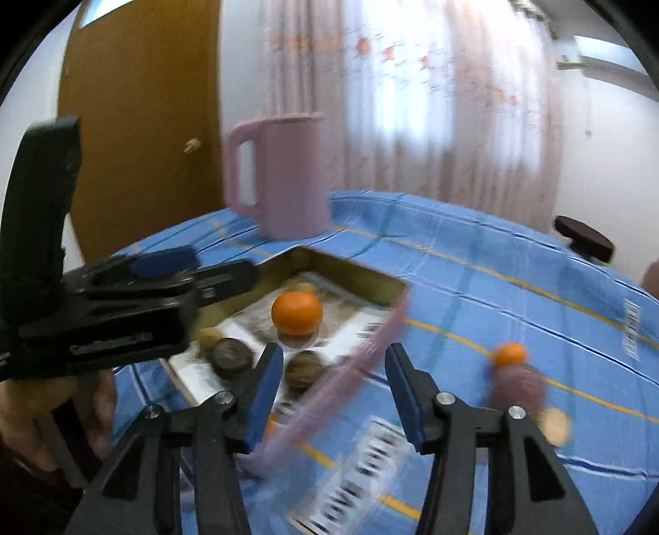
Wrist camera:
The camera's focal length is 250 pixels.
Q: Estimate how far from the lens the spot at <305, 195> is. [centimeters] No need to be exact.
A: 40 centimeters
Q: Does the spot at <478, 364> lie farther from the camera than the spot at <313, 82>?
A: no
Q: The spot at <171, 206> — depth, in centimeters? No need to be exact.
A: 88 centimeters
